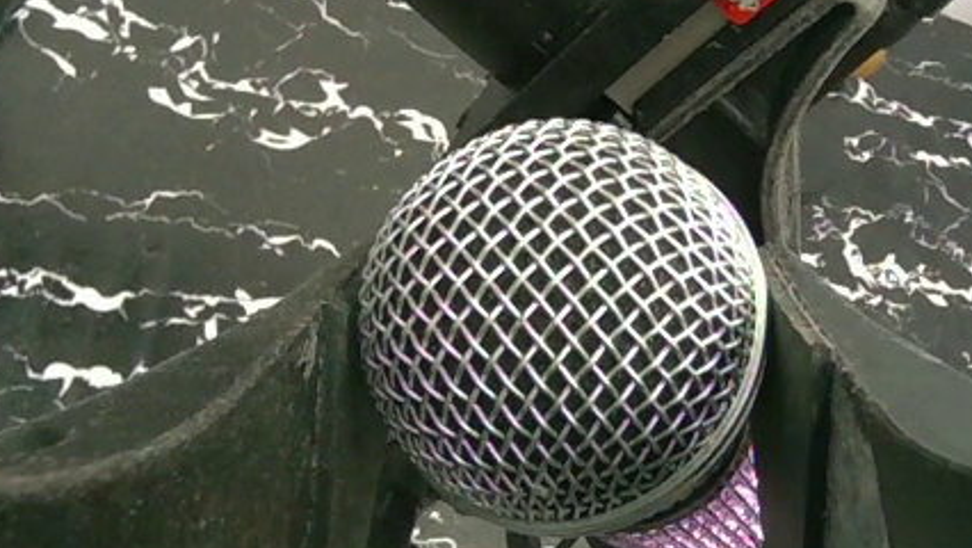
The silver-headed microphone at (x=564, y=272) has a depth from the camera of 0.106 metres.
The true width of the silver-headed microphone at (x=564, y=272) is 0.047 metres.
